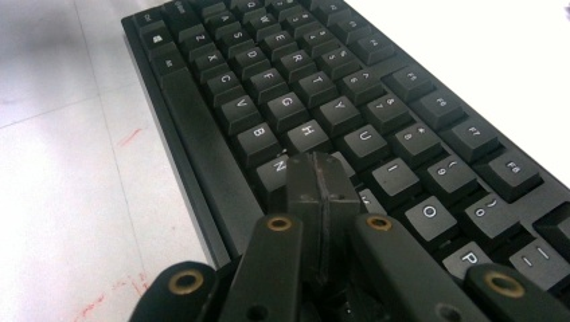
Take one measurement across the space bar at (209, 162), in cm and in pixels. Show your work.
True size ≈ 1.6 cm
Edges: (194, 170), (230, 154)
Size in pixels = √((230 − 194)² + (170 − 154)²) = 39 px
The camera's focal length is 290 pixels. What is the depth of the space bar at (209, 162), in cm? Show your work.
Depth = focal length × true size / size in pixels = 290 × 1.6 / 39 = 11.9 cm
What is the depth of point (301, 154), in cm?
10.0
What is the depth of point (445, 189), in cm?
10.6
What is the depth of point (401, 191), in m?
0.107
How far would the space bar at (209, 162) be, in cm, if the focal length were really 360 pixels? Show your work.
Depth = focal length × true size / size in pixels = 360 × 1.6 / 39 = 14.8 cm
